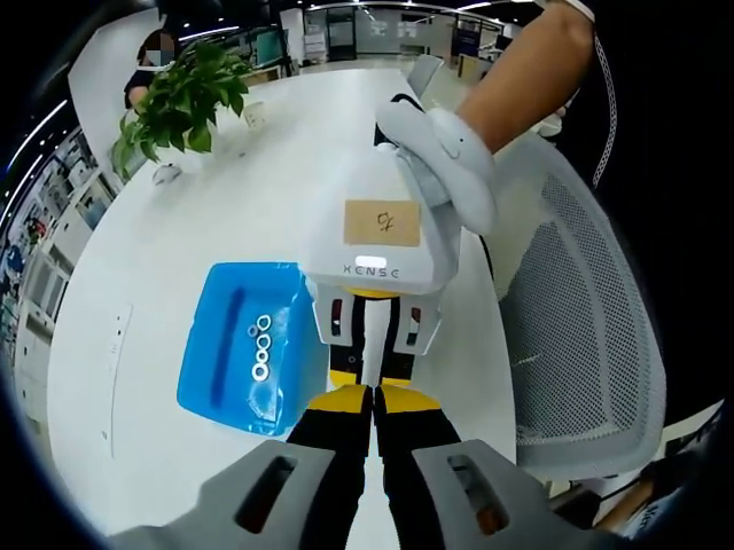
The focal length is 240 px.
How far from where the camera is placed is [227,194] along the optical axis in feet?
1.307

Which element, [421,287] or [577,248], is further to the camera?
[577,248]

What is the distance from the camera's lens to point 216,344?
0.753 ft

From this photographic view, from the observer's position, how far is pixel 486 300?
0.271m

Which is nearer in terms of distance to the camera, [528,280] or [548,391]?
[548,391]

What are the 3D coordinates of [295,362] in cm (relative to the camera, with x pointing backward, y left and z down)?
(-21.2, 7.3, 8.2)

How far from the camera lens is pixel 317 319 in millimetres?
164

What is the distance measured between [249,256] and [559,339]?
1.383 ft

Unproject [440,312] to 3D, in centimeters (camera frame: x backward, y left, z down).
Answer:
(-26.5, -7.7, 4.0)

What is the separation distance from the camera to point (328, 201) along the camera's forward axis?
8.1cm

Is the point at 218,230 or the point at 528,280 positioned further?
the point at 218,230

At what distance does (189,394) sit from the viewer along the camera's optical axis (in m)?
0.170

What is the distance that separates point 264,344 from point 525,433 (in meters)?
0.324

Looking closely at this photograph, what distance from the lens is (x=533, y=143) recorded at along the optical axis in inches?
9.81

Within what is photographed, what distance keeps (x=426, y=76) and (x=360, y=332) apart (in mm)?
1039

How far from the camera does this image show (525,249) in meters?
0.299

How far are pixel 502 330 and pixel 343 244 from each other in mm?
246
